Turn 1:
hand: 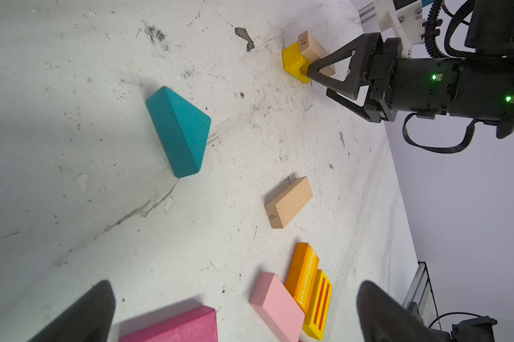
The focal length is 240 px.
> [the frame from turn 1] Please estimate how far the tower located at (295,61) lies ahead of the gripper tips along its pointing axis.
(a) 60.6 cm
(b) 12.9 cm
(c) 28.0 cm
c
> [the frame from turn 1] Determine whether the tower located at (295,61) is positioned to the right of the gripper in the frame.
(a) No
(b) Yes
b
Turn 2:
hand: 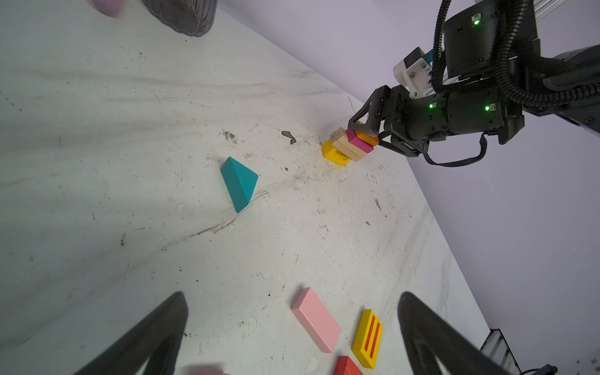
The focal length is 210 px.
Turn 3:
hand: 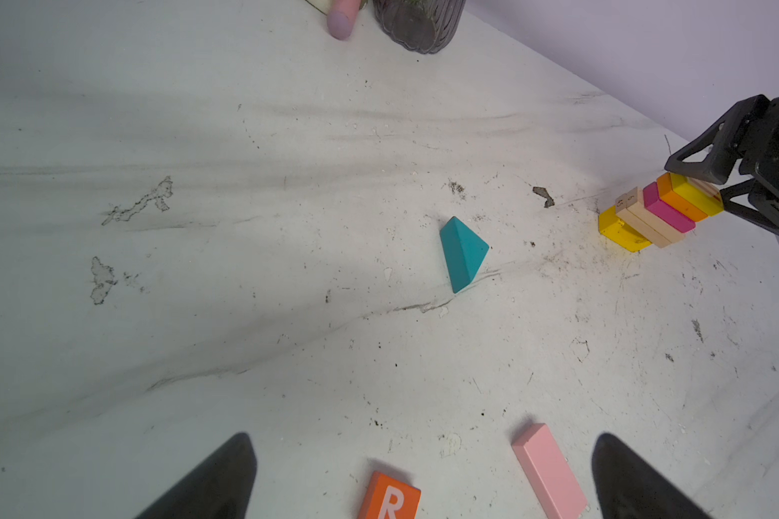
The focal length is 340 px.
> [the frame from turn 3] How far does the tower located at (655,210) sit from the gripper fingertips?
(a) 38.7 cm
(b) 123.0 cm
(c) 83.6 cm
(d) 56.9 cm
a
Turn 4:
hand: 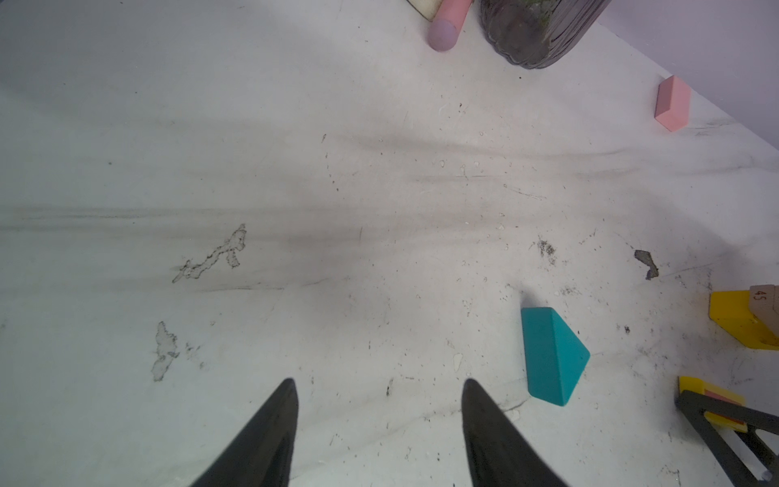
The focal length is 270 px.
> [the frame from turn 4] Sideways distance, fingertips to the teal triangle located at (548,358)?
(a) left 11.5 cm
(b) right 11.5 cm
b
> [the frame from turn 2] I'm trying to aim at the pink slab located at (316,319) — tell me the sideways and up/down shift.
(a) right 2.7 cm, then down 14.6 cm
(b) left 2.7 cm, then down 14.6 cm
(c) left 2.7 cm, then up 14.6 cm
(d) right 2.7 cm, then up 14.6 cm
a
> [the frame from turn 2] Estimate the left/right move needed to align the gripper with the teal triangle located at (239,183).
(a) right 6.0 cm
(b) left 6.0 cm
b
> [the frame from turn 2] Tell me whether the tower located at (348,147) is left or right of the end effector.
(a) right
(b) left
a
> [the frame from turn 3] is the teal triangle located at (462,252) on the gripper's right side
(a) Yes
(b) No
a
